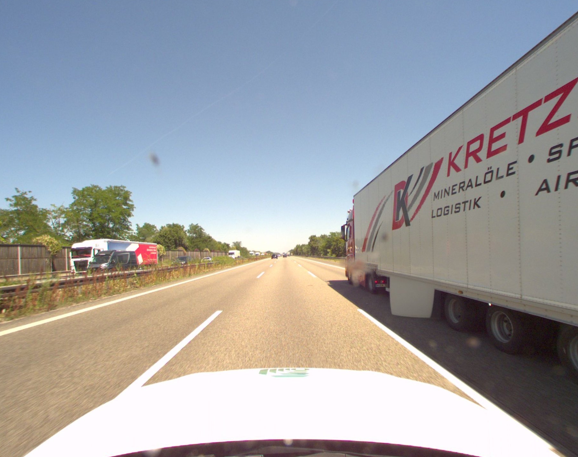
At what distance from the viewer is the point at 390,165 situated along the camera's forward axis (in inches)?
355

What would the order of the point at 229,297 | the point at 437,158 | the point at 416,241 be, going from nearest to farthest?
the point at 437,158 → the point at 416,241 → the point at 229,297

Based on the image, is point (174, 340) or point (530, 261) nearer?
point (530, 261)

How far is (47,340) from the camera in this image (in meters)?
5.17

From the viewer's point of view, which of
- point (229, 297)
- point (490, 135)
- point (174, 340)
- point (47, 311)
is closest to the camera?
point (490, 135)

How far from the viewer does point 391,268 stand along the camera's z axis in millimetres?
8936

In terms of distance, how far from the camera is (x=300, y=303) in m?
8.91

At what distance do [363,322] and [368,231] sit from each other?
18.2ft

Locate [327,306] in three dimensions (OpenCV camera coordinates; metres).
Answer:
(1.09, 2.17, 8.62)

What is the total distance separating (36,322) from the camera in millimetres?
6795

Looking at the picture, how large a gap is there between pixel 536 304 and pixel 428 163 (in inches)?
145

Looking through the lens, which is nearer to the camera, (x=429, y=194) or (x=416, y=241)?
(x=429, y=194)

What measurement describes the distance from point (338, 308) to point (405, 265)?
80.5 inches

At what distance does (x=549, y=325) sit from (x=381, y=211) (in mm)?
6375

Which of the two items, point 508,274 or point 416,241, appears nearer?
point 508,274

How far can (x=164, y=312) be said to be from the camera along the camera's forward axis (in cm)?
780

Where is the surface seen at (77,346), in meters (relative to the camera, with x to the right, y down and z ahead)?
(-3.48, 1.93, 4.89)

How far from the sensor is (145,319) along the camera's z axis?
22.8ft

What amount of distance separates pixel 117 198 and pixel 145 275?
43344 millimetres

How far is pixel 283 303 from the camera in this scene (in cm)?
891

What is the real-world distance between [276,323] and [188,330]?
1.78m

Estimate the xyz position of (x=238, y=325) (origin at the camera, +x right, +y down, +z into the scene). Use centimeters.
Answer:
(-105, 199, 628)

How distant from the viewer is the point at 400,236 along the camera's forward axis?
8.33 m
